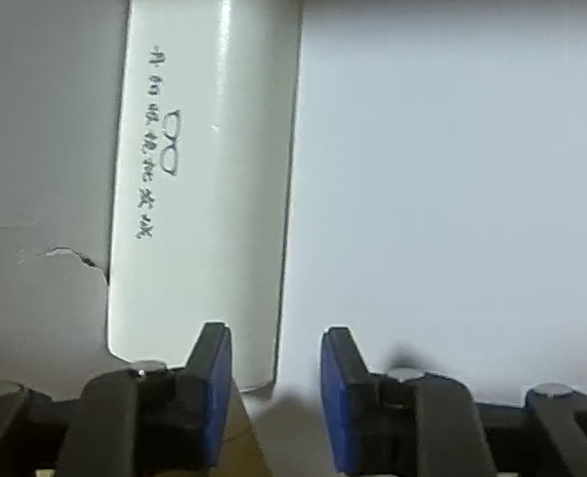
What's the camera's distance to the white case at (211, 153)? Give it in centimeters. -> approximately 22.1 cm
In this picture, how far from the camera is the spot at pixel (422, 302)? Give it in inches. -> approximately 7.9 in
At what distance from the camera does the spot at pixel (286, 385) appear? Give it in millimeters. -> approximately 230 mm
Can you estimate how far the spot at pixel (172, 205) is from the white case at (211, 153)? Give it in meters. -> approximately 0.024 m
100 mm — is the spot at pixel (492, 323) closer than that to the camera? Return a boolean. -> false
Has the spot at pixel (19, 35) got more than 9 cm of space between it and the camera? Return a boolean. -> true
